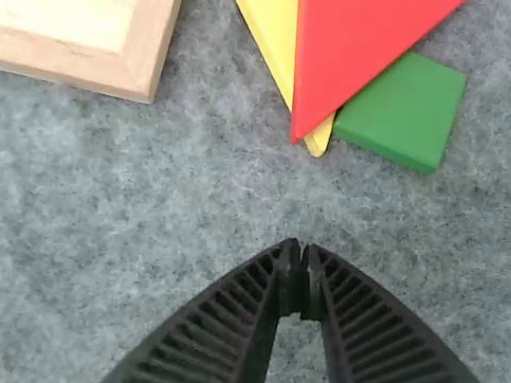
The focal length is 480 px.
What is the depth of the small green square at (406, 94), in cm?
16.0
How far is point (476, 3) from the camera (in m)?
0.178
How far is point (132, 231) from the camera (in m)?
0.141
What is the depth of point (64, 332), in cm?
13.2
